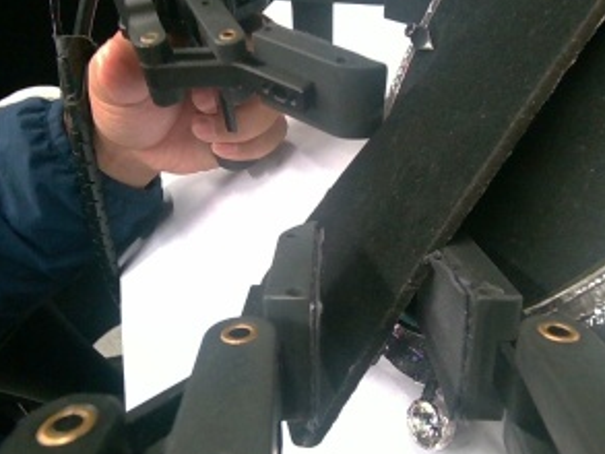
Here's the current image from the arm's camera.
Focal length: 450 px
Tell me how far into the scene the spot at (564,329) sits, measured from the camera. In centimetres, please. 6.4 cm
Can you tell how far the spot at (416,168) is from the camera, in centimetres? 9.6 cm
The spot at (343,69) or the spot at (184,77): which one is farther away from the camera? The spot at (184,77)
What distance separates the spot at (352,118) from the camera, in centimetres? 13.7 cm
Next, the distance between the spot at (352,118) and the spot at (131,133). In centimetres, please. 14.2 cm
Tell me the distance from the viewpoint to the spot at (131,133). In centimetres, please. 23.5 cm
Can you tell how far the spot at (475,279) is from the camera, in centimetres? 7.1 cm
